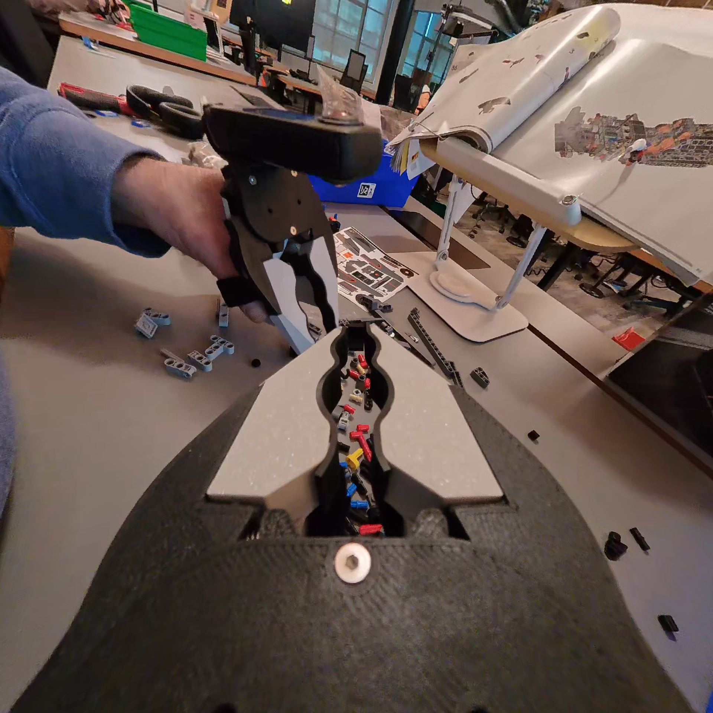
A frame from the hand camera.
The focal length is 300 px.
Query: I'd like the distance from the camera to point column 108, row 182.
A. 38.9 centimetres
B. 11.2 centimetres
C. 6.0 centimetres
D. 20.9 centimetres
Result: D
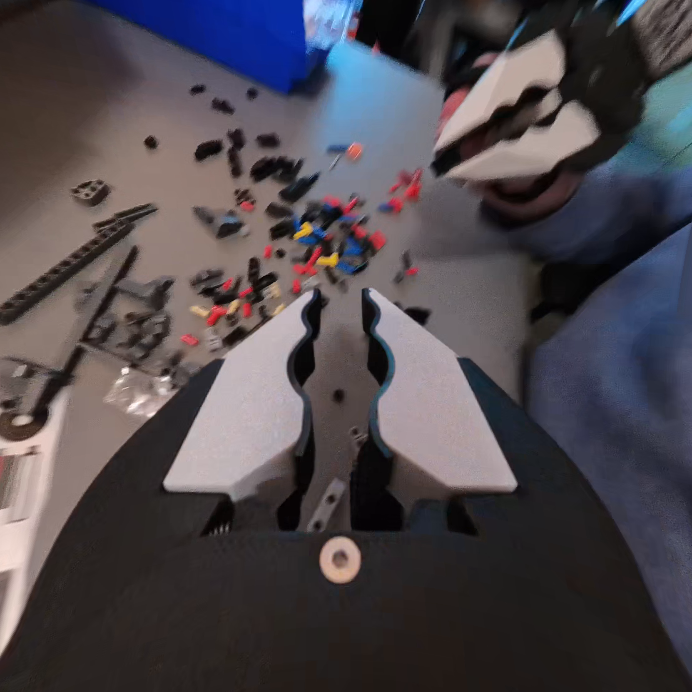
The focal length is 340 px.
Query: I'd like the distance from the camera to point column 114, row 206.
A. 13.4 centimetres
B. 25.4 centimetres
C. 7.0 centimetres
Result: B
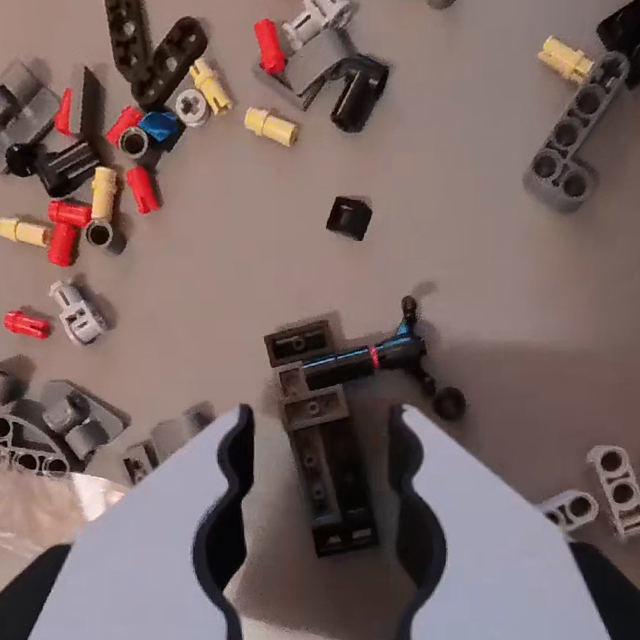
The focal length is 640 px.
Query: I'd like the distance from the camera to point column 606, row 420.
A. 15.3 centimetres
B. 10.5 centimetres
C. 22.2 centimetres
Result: A
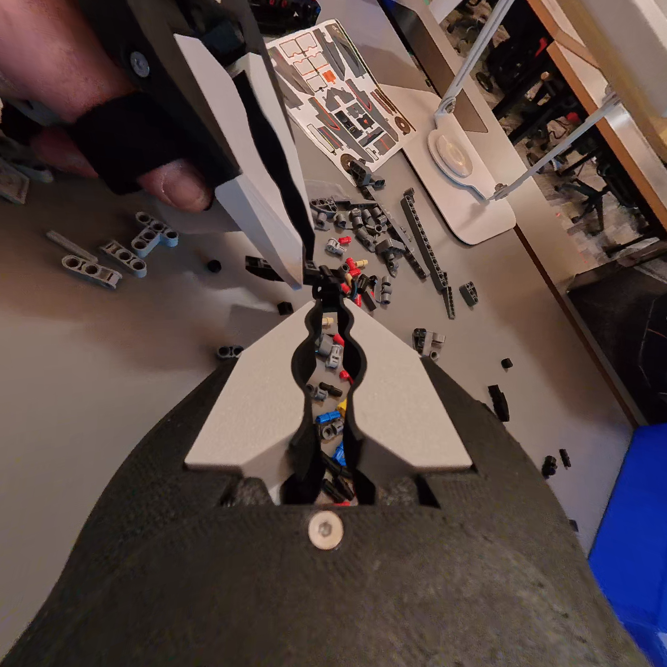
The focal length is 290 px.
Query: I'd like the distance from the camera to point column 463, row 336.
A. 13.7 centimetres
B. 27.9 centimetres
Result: B
